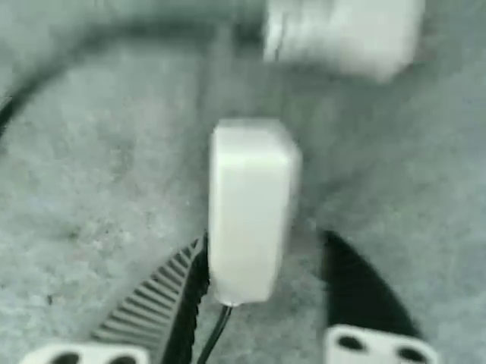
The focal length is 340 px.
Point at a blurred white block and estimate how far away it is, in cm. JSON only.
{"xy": [345, 34], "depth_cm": 10.4}
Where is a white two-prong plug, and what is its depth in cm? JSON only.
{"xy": [250, 208], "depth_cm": 9.8}
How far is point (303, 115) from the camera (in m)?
0.11
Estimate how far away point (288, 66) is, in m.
0.11
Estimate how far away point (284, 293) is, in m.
0.13
